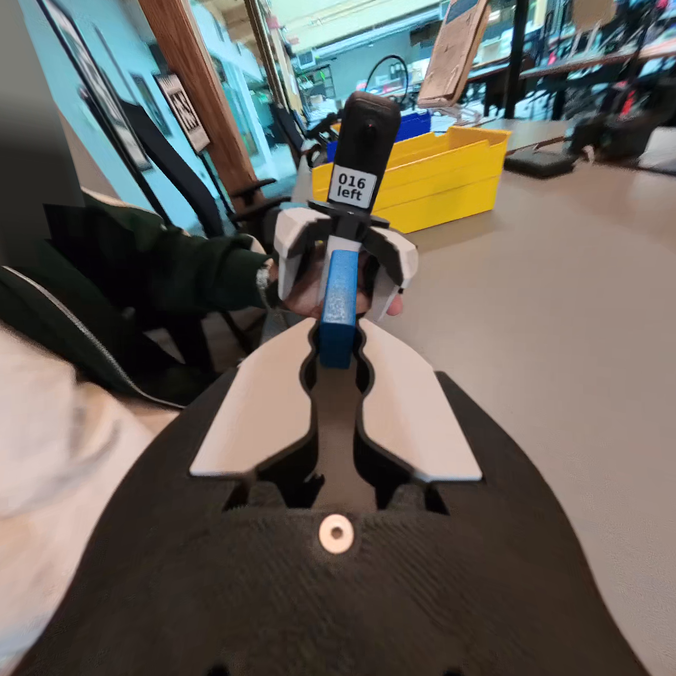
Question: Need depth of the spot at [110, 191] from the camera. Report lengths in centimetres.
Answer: Approx. 310.4 centimetres

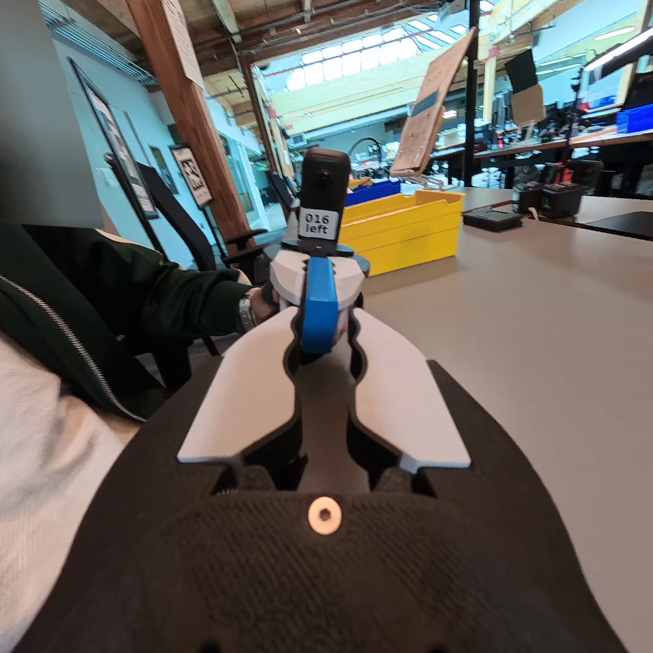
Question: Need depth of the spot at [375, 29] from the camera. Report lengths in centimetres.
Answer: Approx. 460.8 centimetres

